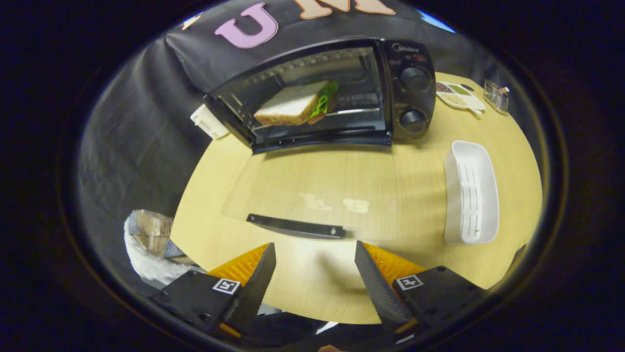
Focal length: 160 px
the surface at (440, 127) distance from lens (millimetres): 216
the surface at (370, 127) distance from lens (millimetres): 225
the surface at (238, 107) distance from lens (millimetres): 236
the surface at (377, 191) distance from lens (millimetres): 215
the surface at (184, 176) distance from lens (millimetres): 589
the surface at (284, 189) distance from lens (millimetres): 274
